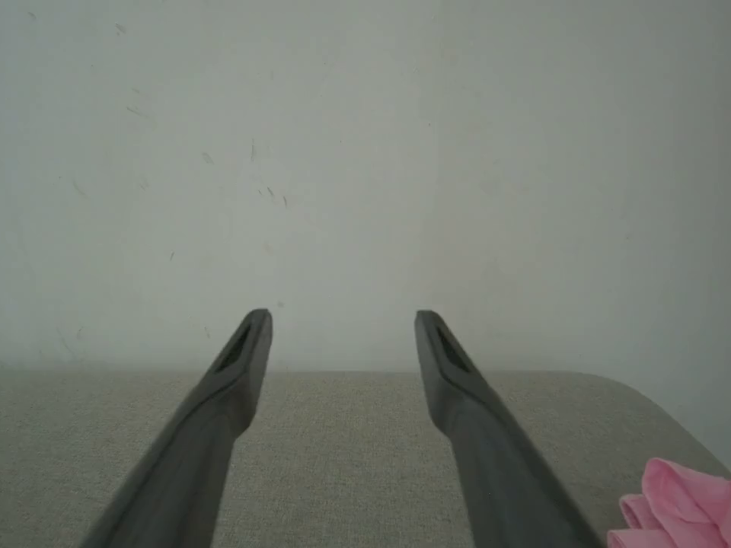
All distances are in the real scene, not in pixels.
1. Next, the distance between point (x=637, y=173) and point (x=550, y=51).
Approximately 18.5 cm
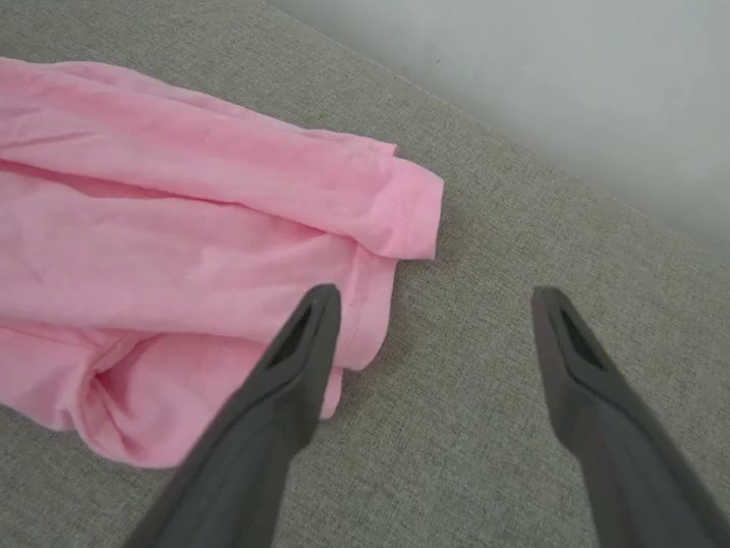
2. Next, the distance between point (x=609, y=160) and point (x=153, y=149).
Approximately 31.3 cm
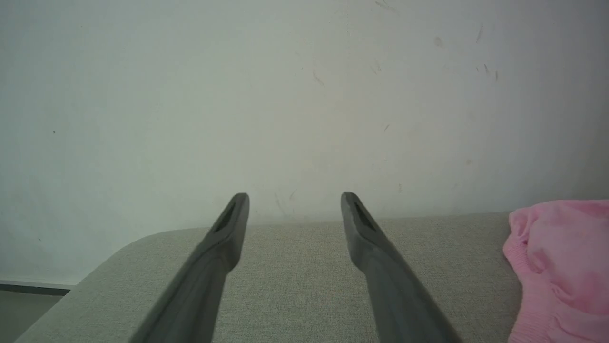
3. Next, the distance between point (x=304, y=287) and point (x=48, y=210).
Approximately 76.8 cm
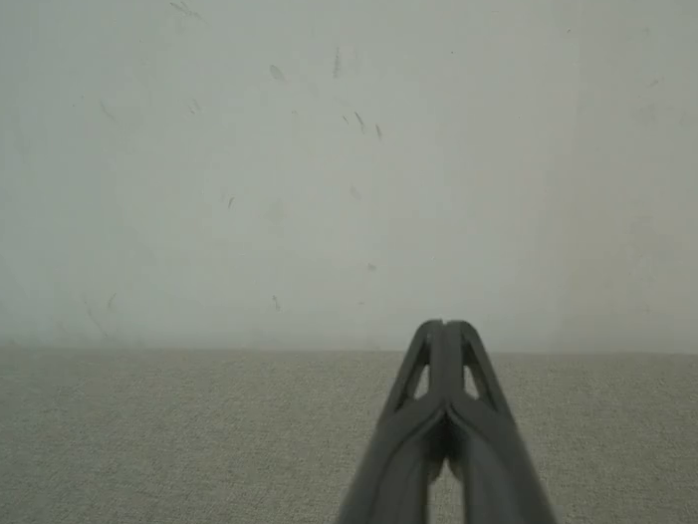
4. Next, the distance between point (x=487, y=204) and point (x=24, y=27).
Approximately 51.7 cm
